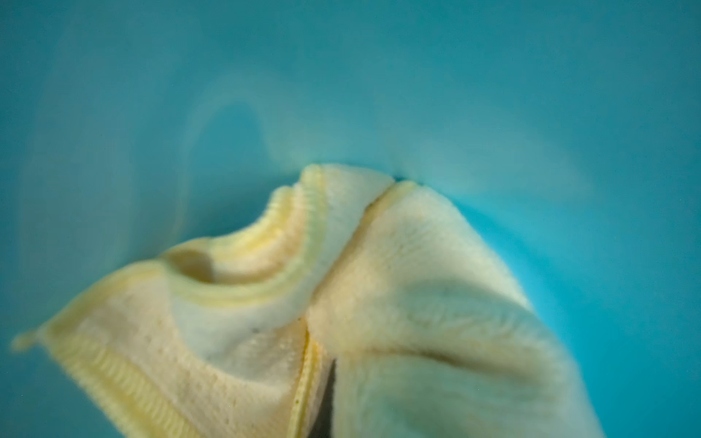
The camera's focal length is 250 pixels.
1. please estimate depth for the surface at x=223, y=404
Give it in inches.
approximately 3.5 in
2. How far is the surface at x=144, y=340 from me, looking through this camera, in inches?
approximately 3.1 in
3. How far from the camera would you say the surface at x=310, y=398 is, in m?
approximately 0.090 m
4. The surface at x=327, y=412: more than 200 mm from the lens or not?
no
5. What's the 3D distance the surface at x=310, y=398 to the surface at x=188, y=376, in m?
approximately 0.043 m
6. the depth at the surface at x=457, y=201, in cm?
approximately 8.5 cm
